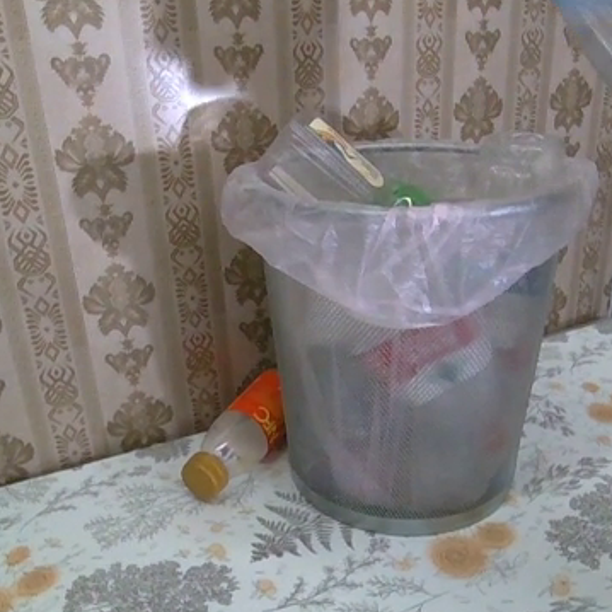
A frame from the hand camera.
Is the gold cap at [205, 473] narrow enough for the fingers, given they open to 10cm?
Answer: yes
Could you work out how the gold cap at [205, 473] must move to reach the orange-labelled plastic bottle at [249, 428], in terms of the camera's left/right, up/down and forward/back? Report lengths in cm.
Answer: 3.7cm right / 3.4cm up / 3.6cm forward
